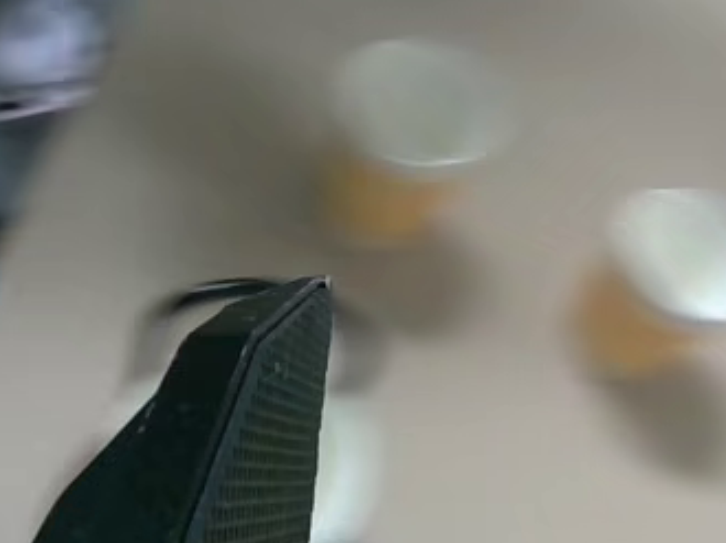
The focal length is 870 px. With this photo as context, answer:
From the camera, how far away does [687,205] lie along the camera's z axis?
388 mm

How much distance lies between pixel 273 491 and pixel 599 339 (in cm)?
36.2

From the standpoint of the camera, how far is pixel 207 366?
0.264ft

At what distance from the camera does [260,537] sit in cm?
7.9

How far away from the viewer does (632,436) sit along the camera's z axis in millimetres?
409

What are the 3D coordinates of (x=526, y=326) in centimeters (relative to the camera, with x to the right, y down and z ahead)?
(8.0, 2.7, 42.6)

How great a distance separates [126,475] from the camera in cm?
7.1

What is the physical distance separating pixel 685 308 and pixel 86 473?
0.340 m

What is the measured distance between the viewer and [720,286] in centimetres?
37.1

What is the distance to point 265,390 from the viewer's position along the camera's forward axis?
8.1 cm

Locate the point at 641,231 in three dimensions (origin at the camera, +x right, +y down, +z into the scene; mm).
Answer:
(127, -17, 387)

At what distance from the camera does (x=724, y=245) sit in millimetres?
380

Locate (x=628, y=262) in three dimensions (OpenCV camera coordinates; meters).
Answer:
(0.118, -0.003, 0.380)

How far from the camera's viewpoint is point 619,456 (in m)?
0.402
